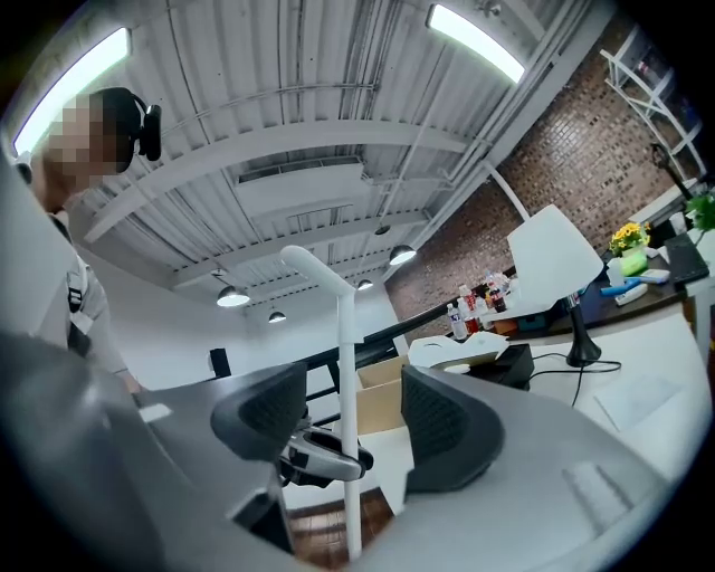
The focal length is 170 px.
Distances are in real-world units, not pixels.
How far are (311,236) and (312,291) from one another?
281.2 cm

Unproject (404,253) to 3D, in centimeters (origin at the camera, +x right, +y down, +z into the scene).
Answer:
(89.3, -50.9, 283.9)

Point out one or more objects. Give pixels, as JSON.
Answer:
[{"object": "pole", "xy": [348, 369]}]

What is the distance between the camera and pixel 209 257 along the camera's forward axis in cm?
249.0

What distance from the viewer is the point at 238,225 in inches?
88.47

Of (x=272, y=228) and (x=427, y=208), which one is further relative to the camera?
(x=427, y=208)

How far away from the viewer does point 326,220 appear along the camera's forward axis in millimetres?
3002

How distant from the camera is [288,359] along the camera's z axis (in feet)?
15.724

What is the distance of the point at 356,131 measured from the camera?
1.327m

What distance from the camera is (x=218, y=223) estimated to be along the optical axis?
2.038 m

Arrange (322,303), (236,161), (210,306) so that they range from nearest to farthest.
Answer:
(236,161), (210,306), (322,303)

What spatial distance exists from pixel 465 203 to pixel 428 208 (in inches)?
42.63

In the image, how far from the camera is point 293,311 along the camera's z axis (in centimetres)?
525.4

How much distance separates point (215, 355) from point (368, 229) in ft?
10.713

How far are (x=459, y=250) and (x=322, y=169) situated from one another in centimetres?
303.6

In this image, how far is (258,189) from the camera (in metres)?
1.528

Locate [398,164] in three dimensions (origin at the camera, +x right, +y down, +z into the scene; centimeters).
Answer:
(68.0, -178.6, 222.2)

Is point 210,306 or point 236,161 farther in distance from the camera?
point 210,306
